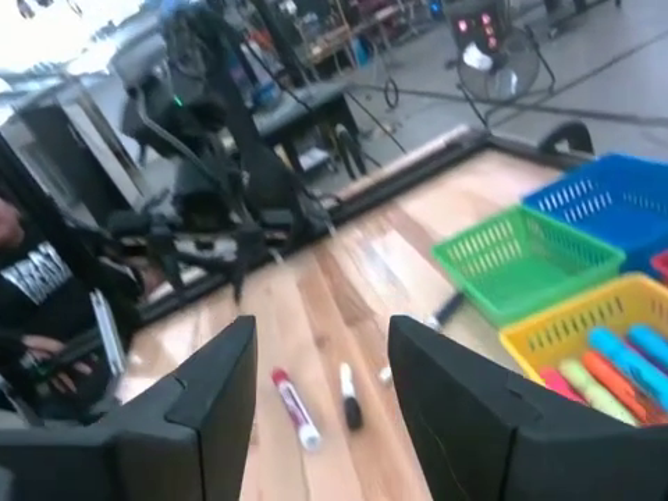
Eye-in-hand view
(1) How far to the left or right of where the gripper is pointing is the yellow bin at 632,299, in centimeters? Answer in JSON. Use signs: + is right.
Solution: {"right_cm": 25.6}
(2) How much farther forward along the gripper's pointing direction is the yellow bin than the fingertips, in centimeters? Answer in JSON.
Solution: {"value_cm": 21.0}
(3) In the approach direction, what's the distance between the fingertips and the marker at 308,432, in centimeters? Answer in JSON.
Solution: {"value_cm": 23.9}
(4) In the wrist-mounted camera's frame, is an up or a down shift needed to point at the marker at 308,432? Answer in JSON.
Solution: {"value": "down"}
